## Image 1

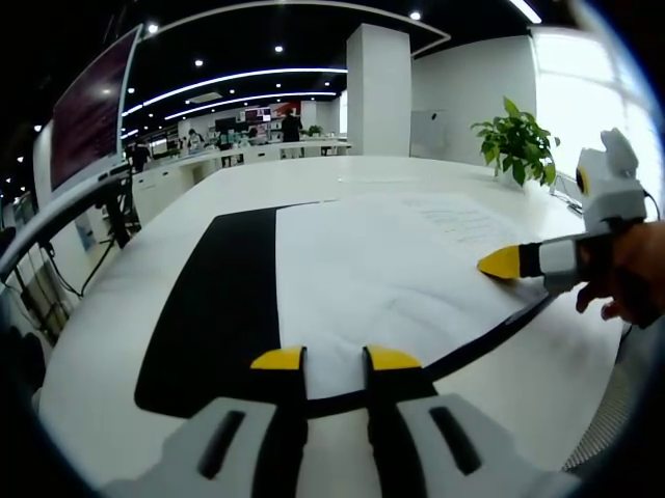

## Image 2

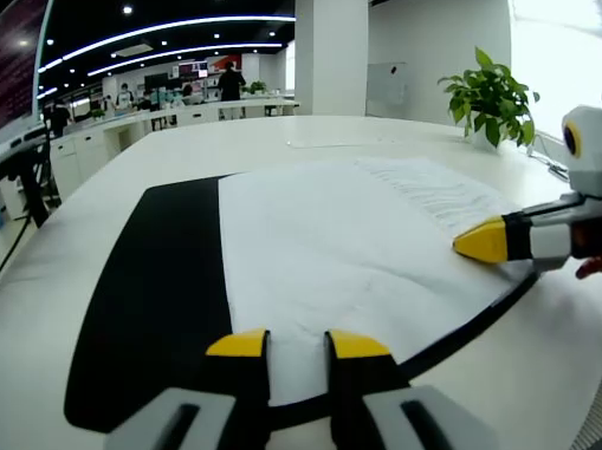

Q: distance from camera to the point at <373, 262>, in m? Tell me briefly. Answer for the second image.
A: Somewhere near 0.17m.
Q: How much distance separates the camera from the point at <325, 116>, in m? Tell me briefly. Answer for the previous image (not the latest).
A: Somewhere near 6.06m.
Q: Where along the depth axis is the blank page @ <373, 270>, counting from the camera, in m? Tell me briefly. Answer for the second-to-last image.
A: Looks like 0.19m.
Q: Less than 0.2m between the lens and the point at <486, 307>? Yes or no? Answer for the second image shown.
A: yes
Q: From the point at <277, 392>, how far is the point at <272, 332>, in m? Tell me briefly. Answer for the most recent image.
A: I'd say 0.04m.
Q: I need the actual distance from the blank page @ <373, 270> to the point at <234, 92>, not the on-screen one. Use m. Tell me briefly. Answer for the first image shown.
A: 7.02m or so.
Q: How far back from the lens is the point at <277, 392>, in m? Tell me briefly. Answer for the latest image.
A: 0.09m or so.
